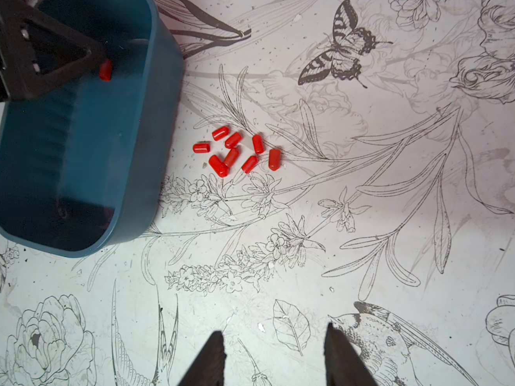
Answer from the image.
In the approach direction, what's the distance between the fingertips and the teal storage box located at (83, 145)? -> Around 25.2cm.
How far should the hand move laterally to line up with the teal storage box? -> Left: 23.9cm.
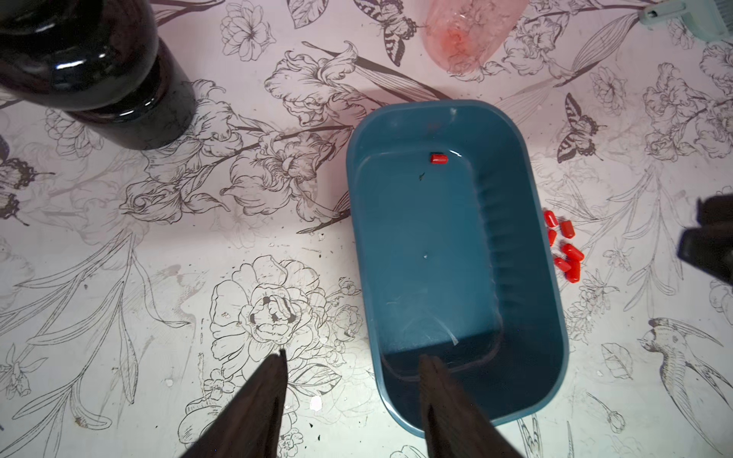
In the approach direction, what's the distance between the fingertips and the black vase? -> Around 11.3cm.
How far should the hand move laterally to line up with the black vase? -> Left: 15.6cm.
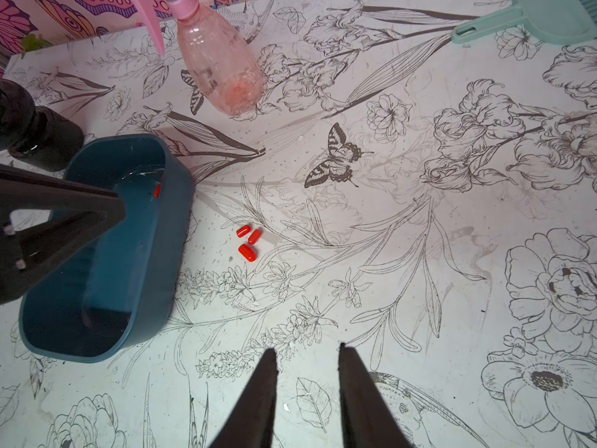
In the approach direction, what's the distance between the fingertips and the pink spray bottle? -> Around 28.9cm.
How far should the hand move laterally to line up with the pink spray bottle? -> Left: 10.8cm.
